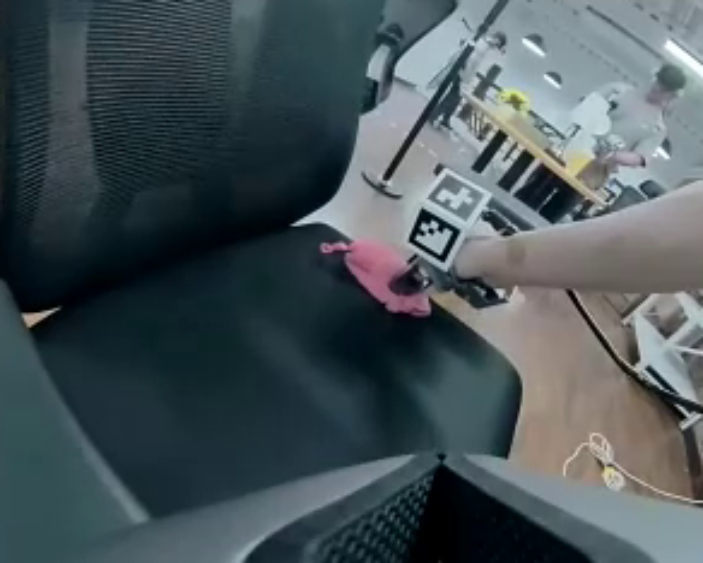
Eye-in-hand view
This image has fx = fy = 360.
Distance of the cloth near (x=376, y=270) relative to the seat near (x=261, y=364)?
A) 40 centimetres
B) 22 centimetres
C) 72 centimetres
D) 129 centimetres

B)

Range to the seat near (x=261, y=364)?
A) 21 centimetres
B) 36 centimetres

B)

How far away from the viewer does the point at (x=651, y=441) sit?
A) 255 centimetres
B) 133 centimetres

B)

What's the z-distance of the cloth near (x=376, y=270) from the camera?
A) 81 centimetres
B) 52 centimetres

B)

